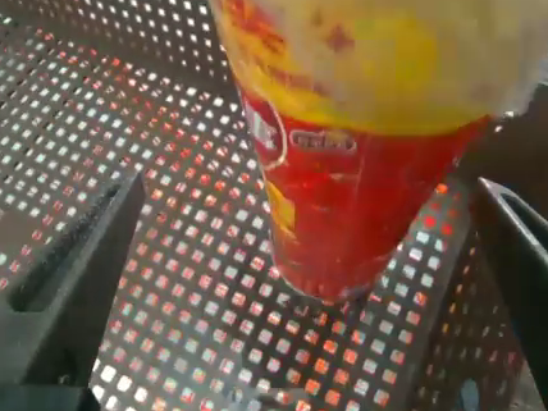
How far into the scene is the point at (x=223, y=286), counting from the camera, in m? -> I'd say 0.266 meters.
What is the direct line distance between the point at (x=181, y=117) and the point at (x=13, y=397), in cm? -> It comes to 27.2 centimeters.
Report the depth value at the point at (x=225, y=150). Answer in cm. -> Estimated at 30.3 centimeters.
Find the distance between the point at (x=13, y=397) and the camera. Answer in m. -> That's 0.063 meters.
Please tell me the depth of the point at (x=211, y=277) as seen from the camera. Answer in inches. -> I'd estimate 10.6 inches.
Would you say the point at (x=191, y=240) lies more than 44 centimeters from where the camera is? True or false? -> false
